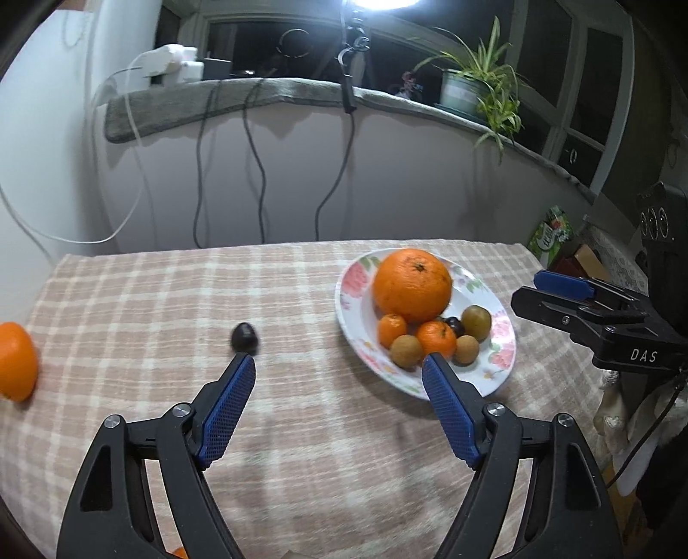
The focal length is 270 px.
Input: If the dark fruit near [244, 338] and the large orange near [412, 284] traded places, would the large orange near [412, 284] then be on the right or left of the dark fruit near [244, 338] in the photo?
Output: Left.
Input: If the large orange near [412, 284] slid into the dark fruit near [244, 338], which way would the dark fruit near [244, 338] get knocked from the camera's view, right or left?
Output: Left.
